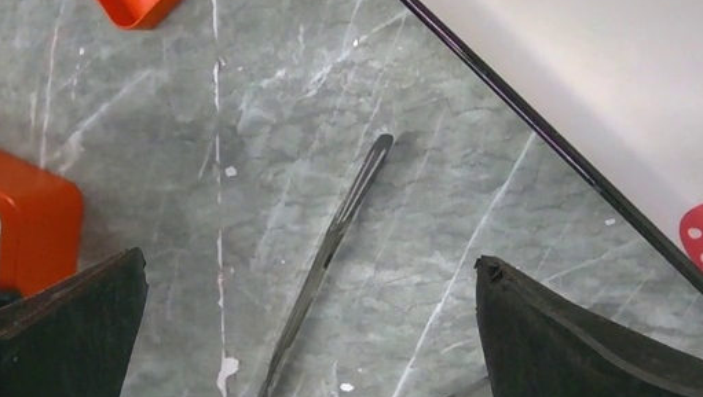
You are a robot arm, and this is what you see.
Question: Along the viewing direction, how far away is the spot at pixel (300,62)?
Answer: 31.6 centimeters

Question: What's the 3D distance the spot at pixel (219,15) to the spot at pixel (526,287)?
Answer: 26.4 centimeters

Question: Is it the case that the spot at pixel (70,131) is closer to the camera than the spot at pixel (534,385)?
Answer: no

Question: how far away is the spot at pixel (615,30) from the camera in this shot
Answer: 25.9 centimeters

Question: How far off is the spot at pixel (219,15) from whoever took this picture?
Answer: 32.8 centimeters

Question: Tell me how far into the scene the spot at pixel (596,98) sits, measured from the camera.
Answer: 26.7 centimeters

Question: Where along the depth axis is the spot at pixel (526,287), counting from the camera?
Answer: 11.8 centimeters

